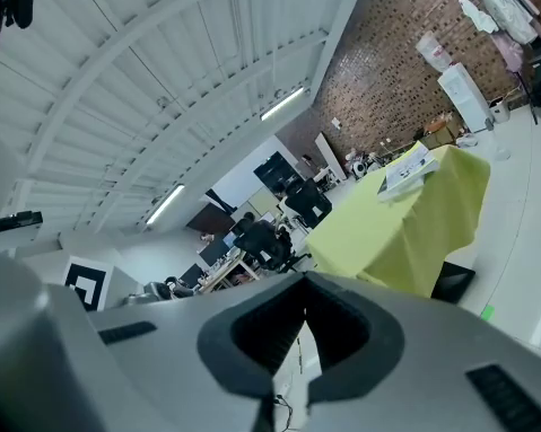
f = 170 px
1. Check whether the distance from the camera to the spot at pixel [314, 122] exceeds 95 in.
yes
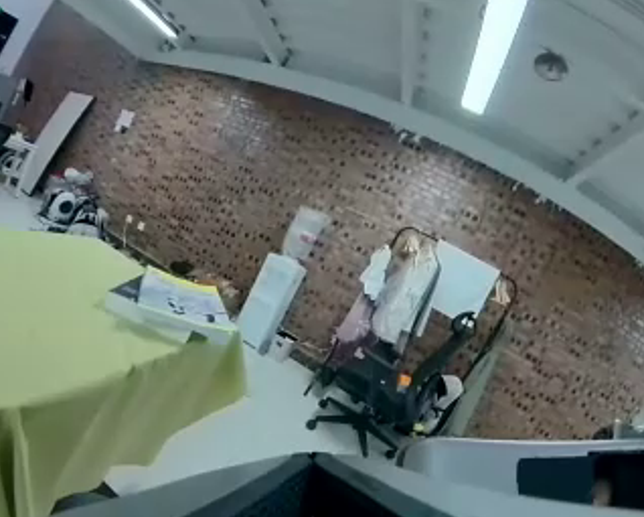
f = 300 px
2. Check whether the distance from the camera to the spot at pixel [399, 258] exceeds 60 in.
yes
